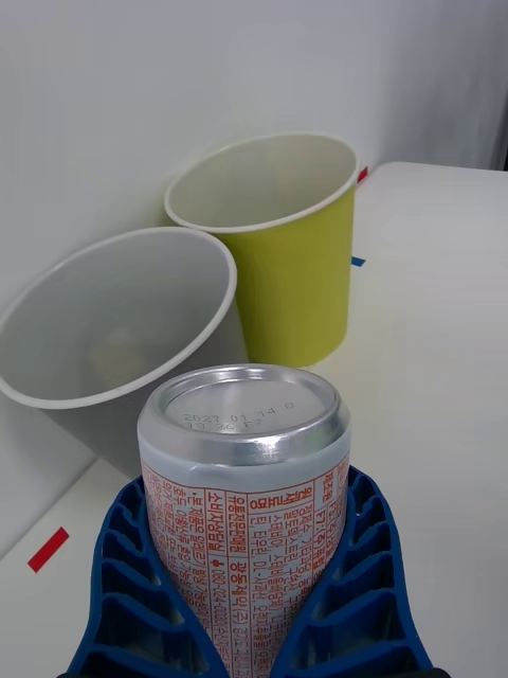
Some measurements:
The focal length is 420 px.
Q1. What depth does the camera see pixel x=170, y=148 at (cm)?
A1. 46.2 centimeters

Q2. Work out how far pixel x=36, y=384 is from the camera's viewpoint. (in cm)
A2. 35.2 centimeters

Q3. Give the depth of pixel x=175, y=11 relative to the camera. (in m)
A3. 0.415 meters

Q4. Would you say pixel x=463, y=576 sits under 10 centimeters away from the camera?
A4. nope

